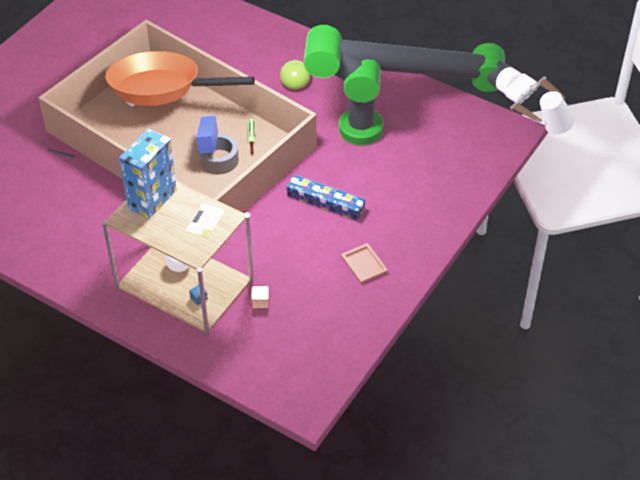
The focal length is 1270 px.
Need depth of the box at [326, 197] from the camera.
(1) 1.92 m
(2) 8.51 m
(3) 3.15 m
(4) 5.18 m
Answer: 3
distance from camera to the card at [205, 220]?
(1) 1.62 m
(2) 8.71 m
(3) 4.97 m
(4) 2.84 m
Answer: 4
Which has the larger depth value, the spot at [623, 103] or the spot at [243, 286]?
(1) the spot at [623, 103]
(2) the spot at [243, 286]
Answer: 1
